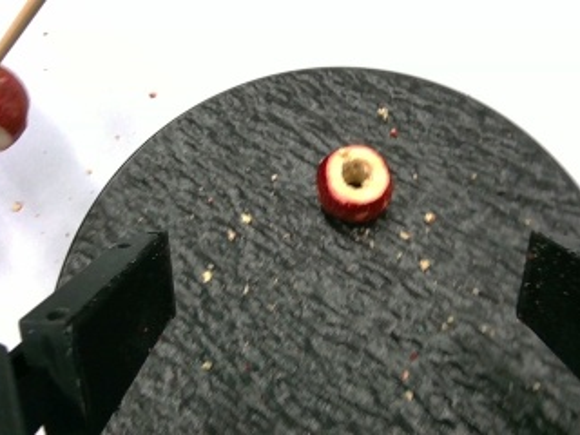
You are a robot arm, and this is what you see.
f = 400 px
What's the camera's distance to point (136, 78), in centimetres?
The depth is 23.8 cm.

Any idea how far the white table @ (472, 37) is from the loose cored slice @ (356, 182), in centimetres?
I'd say 12.2 cm.

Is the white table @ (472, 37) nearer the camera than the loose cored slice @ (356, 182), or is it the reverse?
It's the loose cored slice.

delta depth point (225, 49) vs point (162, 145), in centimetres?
5.1 cm behind.

